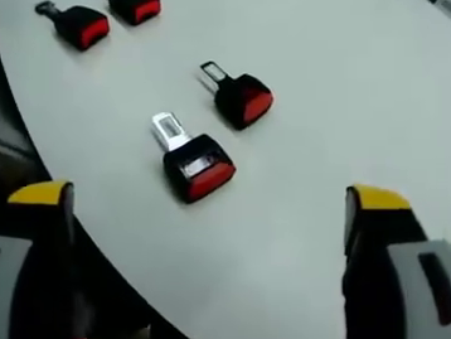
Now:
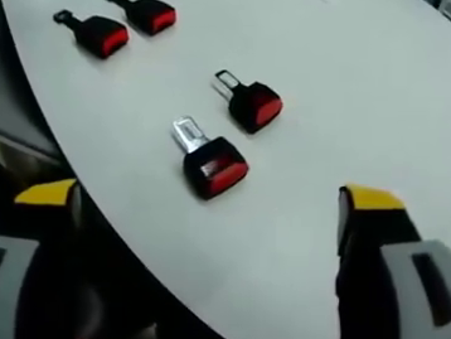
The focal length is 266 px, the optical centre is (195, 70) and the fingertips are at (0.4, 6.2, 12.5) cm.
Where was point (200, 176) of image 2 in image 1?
[181, 178]
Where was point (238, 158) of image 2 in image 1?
[223, 157]
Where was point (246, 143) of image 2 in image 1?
[232, 140]
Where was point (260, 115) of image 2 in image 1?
[248, 110]
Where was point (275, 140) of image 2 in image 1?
[264, 137]
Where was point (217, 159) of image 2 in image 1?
[200, 158]
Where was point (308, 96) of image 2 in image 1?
[298, 89]
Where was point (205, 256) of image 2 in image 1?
[187, 265]
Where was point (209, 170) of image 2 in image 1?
[192, 171]
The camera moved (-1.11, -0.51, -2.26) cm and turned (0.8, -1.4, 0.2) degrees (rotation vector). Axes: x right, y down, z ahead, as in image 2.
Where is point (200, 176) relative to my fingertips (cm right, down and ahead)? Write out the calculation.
Same point in image 1: (181, 178)
Lens distortion: too large to triangulate
Estimated depth ≈ 22.5 cm
Right of the camera ≈ 0.5 cm
Down from the camera ≈ 9.5 cm
From the fingertips = (right, down, depth) - fingertips = (0.5, 9.5, 22.5) - (0.4, 6.2, 12.5) = (0.1, 3.3, 10.0) cm
Would closing now pinch that exact spot? no
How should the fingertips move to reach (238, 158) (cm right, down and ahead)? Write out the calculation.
Same point in image 1: (223, 157)
Lens distortion: small
Without the rotation = (223, 157) rotated by (-0.8, 1.4, -0.2) degrees = (230, 161)
Disparity in x = 230 - 238 = -8 px, too small to triangulate
Estimated depth ≈ 23.8 cm
Right of the camera ≈ 4.0 cm
Down from the camera ≈ 8.2 cm
From the fingertips = (right, down, depth) - fingertips = (4.0, 8.2, 23.8) - (0.4, 6.2, 12.5) = (3.6, 2.0, 11.3) cm
Would closing now pinch that exact spot? no
